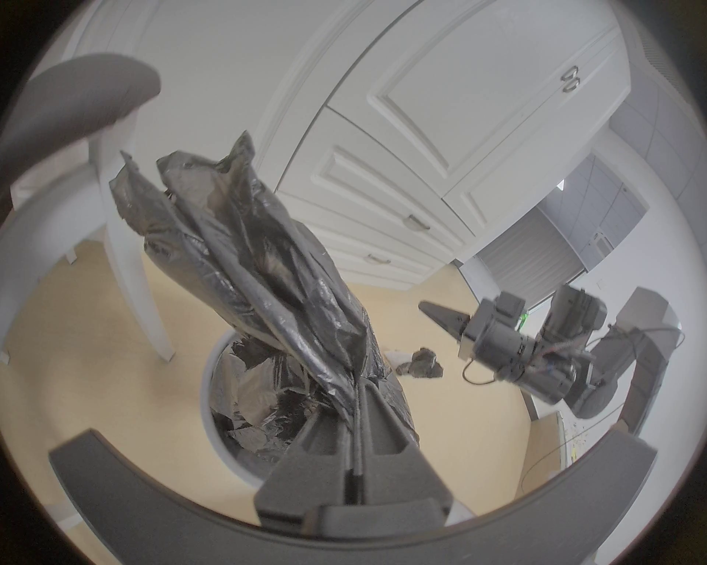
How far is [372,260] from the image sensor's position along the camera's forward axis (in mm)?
662

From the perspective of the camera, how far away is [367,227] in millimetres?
515

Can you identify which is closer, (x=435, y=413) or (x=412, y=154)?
(x=412, y=154)

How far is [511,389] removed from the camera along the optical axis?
1.339 metres

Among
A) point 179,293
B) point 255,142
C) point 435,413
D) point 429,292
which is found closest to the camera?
point 255,142

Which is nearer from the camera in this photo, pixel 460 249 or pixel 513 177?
pixel 513 177

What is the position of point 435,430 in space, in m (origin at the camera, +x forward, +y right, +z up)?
(0.567, 0.309, -0.550)

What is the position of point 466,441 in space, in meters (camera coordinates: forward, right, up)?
(0.617, 0.512, -0.713)

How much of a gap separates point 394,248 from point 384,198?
0.221 meters

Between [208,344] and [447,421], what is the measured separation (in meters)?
0.880

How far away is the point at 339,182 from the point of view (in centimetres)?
37.6

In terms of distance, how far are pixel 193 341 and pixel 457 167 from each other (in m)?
0.745

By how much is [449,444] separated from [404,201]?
887mm

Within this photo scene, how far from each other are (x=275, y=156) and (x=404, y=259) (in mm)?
559

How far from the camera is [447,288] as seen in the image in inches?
61.06

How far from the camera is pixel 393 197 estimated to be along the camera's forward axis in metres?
0.447

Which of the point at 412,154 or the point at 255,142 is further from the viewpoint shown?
the point at 412,154

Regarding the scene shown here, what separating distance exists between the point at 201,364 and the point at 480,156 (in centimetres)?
82.2

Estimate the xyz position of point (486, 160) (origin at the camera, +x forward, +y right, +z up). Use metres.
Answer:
(0.402, 0.370, 0.337)

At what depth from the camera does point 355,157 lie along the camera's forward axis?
13.22 inches

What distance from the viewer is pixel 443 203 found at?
510mm

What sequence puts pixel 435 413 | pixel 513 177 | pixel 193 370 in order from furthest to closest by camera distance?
pixel 435 413 > pixel 513 177 > pixel 193 370

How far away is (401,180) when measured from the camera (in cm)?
40.9
